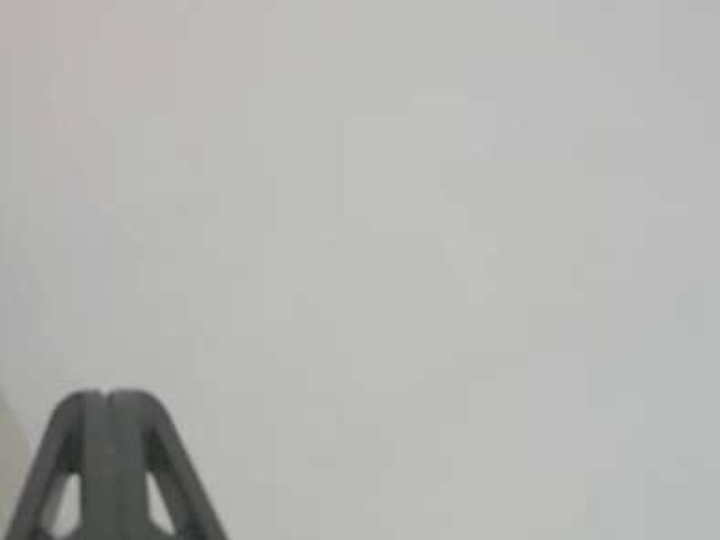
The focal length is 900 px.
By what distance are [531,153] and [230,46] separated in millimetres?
196

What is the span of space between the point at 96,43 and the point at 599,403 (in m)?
0.444

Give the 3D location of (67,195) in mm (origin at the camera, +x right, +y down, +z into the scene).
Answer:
(-199, -53, 593)

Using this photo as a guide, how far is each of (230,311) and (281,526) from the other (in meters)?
0.232

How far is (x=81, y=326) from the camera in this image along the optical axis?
65.5 cm

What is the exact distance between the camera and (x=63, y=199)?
595 millimetres

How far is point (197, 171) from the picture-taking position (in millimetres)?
590

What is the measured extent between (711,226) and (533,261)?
105 millimetres

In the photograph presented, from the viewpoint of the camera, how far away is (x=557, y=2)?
53.2cm

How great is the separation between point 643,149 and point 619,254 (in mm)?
79

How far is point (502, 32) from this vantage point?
0.543 metres

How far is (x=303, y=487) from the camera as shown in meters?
0.763

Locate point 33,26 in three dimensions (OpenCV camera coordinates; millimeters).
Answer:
(-197, -152, 523)

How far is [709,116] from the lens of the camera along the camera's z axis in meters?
0.583

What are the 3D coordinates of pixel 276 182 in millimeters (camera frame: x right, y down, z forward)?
(-55, -58, 596)

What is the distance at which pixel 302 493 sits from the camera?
0.768 meters

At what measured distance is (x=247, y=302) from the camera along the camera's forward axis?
653 millimetres

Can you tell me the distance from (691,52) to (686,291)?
0.572 ft
